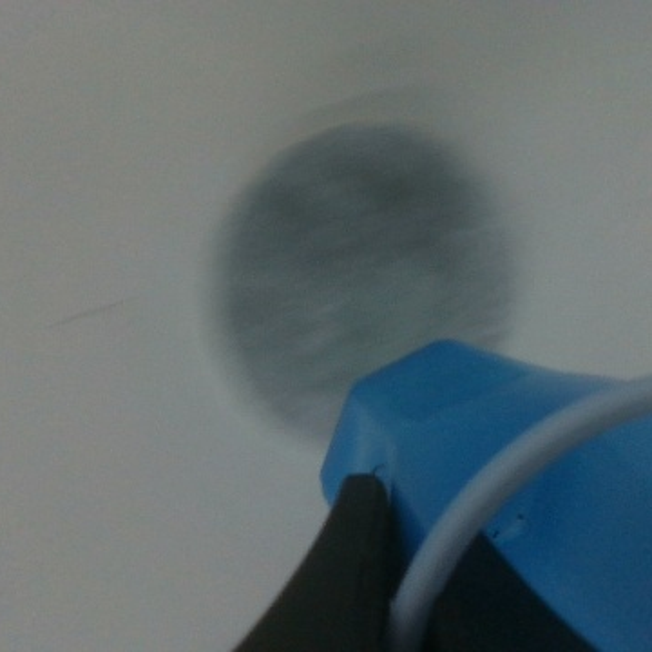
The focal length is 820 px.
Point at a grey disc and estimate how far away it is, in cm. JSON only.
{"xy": [363, 272], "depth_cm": 22.3}
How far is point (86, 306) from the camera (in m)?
0.208
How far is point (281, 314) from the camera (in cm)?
21.7
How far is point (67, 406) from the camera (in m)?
0.207
